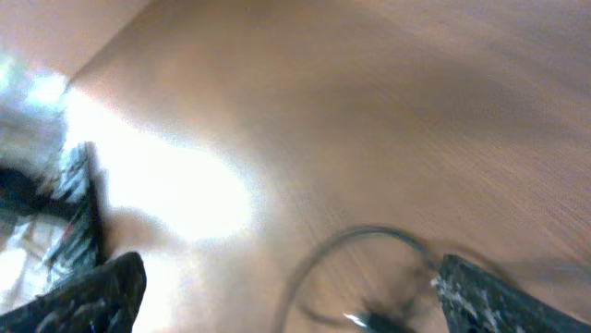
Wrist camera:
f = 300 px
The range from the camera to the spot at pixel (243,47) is 58.1 cm.
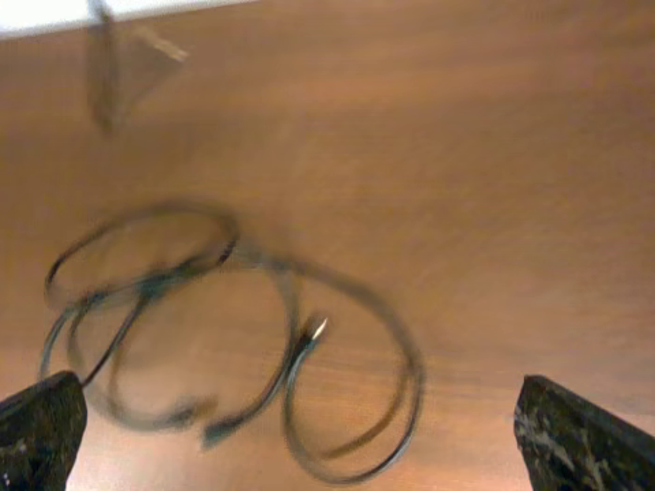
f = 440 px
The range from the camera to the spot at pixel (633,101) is 39.8 cm.
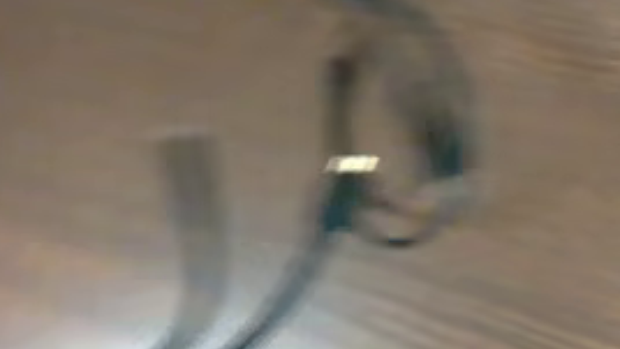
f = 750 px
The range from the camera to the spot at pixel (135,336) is 54.8 cm.
